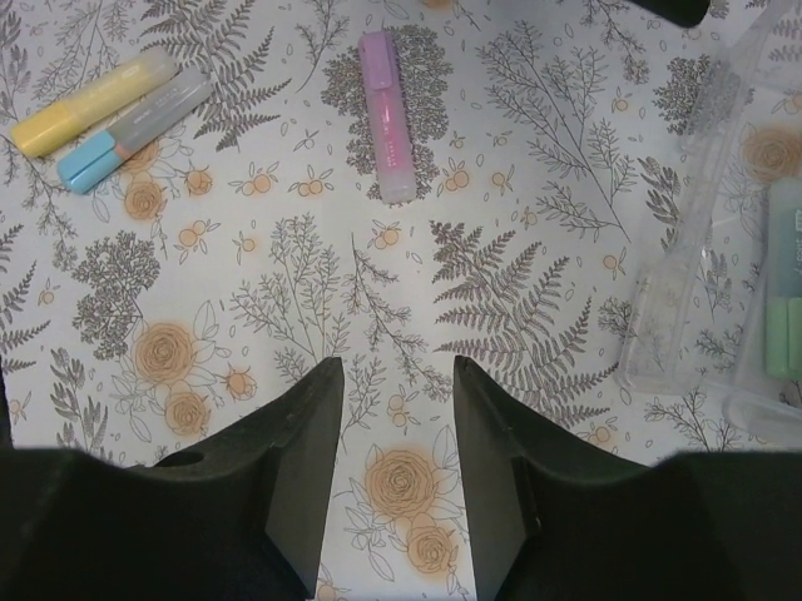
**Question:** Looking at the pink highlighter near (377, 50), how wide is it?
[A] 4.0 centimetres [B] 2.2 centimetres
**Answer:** [B]

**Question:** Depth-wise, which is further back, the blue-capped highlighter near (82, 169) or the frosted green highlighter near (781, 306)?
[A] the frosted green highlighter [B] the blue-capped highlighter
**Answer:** [B]

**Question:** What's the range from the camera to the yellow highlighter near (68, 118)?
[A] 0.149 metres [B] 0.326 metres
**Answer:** [B]

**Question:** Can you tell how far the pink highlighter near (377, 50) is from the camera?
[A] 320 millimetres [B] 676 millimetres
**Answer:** [A]

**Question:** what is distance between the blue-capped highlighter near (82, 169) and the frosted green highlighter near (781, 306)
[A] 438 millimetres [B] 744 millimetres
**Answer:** [A]

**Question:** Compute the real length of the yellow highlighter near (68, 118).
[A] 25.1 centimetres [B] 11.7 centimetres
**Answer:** [B]

